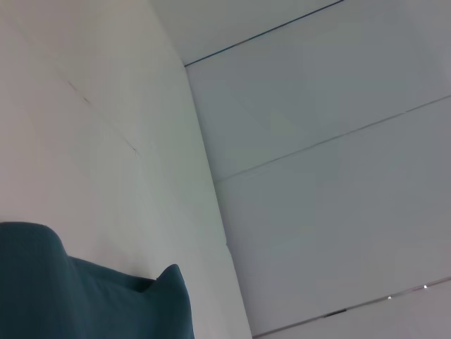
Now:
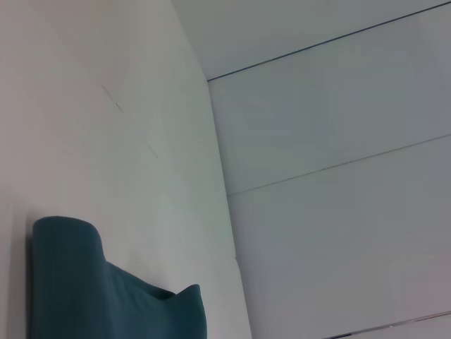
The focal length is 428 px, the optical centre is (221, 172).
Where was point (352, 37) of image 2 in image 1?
[328, 9]
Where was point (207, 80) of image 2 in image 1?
[184, 66]
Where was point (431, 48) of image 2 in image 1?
[408, 14]
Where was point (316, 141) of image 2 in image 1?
[299, 119]
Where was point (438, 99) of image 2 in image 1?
[418, 66]
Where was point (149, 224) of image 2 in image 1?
[126, 217]
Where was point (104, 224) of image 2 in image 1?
[73, 222]
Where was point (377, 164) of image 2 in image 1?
[361, 137]
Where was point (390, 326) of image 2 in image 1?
[386, 298]
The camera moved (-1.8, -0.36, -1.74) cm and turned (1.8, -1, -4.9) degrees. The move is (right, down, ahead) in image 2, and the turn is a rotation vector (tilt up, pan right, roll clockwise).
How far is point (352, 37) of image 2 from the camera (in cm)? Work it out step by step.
Match in image 1: (328, 9)
Lens distortion: small
Corrected for the turn = (328, 9) rotated by (-1.8, 1, 4.9) degrees = (348, 33)
Parallax in x = 348 - 352 = -4 px, too small to triangulate
Depth ≈ 120.8 cm
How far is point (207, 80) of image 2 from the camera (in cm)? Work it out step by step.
Match in image 1: (184, 66)
Lens distortion: small
Corrected for the turn = (184, 66) rotated by (-1.8, 1, 4.9) degrees = (200, 78)
Parallax in x = 200 - 207 = -7 px, too small to triangulate
Depth ≈ 128.4 cm
